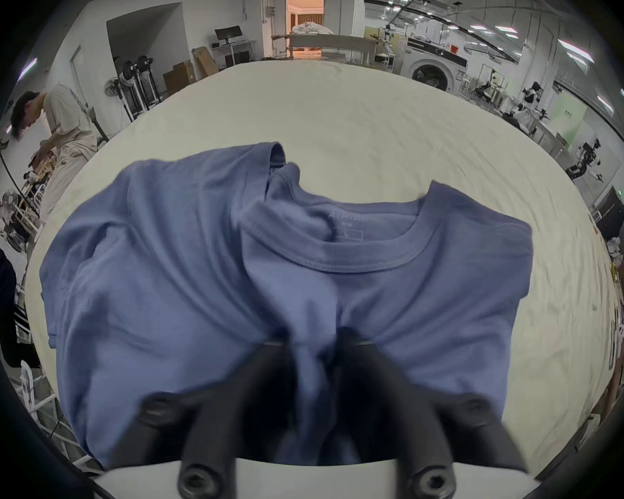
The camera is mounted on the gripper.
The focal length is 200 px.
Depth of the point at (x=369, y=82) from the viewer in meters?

0.406 m

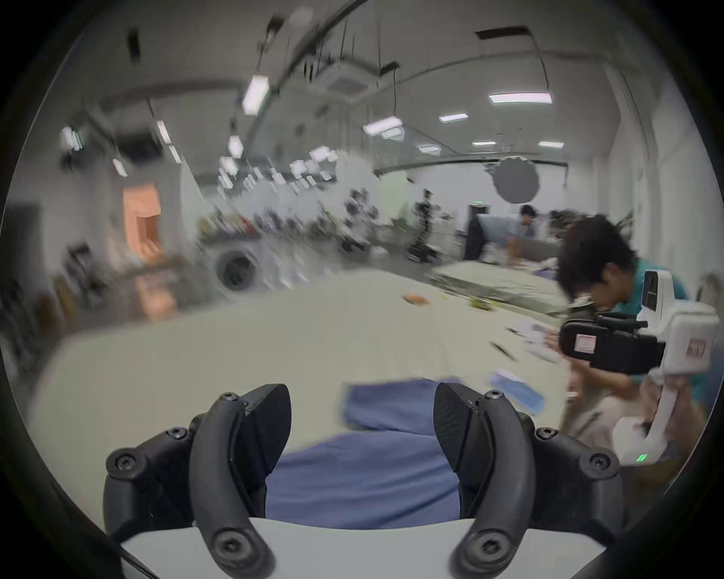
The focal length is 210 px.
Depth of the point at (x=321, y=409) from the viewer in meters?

0.390 m

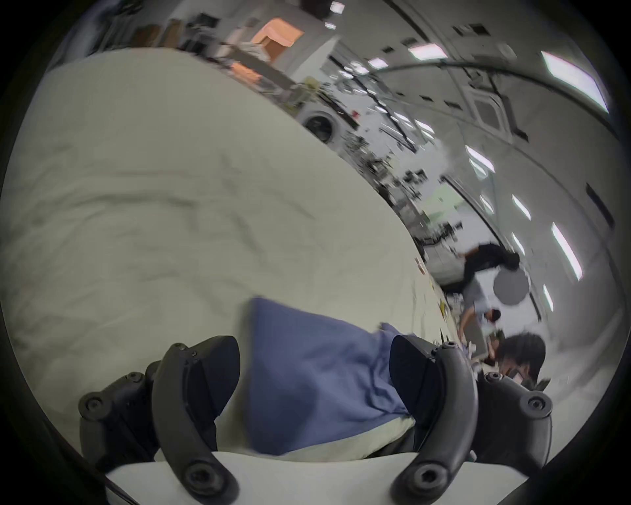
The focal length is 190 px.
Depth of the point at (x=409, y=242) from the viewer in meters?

1.107 m

